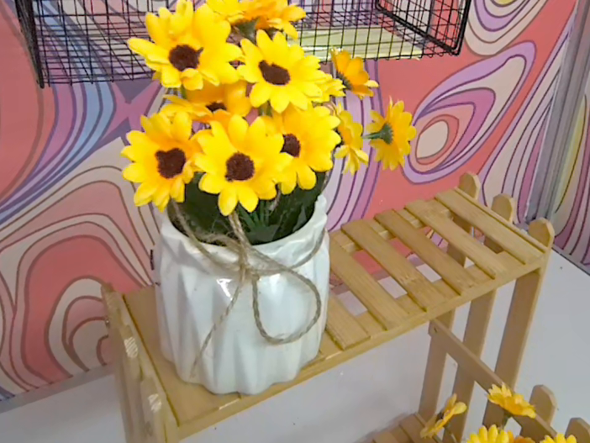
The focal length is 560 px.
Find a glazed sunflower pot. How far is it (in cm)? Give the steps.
Location: (191, 293)
Endpoints: (158, 305), (327, 292)
Size in the image = √((327 - 158)² + (305 - 292)²) = 169 px
Physical size ≈ 8.1 cm
Depth = focal length × physical size / size in the image = 560 × 8.1 / 169 = 26.8 cm
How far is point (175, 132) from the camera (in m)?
0.213
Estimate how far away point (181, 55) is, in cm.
20.4
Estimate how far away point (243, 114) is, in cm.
22.0
